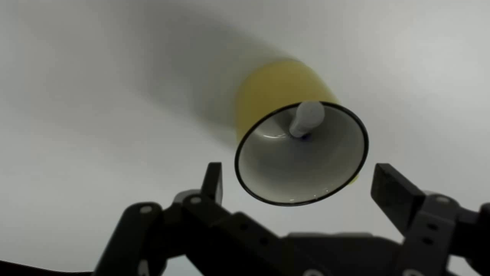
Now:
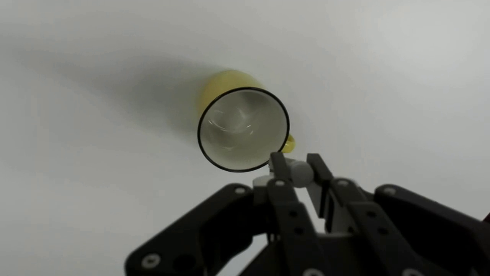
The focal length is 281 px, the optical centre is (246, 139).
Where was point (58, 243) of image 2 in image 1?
[19, 225]
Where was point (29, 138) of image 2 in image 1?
[3, 105]
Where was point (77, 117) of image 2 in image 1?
[71, 96]
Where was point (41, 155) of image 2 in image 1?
[15, 128]
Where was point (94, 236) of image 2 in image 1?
[63, 225]
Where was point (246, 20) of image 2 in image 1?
[325, 34]
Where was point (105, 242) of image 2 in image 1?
[76, 233]
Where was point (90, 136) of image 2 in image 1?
[83, 121]
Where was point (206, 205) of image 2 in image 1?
on the gripper
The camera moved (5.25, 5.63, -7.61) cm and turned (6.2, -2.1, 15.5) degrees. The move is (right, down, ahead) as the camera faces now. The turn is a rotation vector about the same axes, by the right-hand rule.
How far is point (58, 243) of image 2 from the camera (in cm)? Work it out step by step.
Match in image 1: (19, 225)
Lens distortion: small
Without the rotation = (19, 225) rotated by (-6.2, 2.1, -15.5) degrees = (60, 315)
Disparity in y = 315 - 243 = 72 px
Pixels from centre = 315 - 139 = 176 px
Depth = (focal length * move down - pixels from centre * move ahead) / disparity = (281 * 5.63 - 176 * (-7.61)) / 72 = (1582.03 - (-1339.36)) / 72 = 2921.39 / 72 = 40.6 cm
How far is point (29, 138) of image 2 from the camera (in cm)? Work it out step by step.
Match in image 1: (3, 105)
Lens distortion: small
Without the rotation = (3, 105) rotated by (-6.2, 2.1, -15.5) degrees = (23, 199)
Disparity in y = 199 - 138 = 61 px
Pixels from centre = 199 - 139 = 60 px
Depth = (focal length * move down - pixels from centre * move ahead) / disparity = (281 * 5.63 - 60 * (-7.61)) / 61 = (1582.03 - (-456.6)) / 61 = 2038.63 / 61 = 33.4 cm
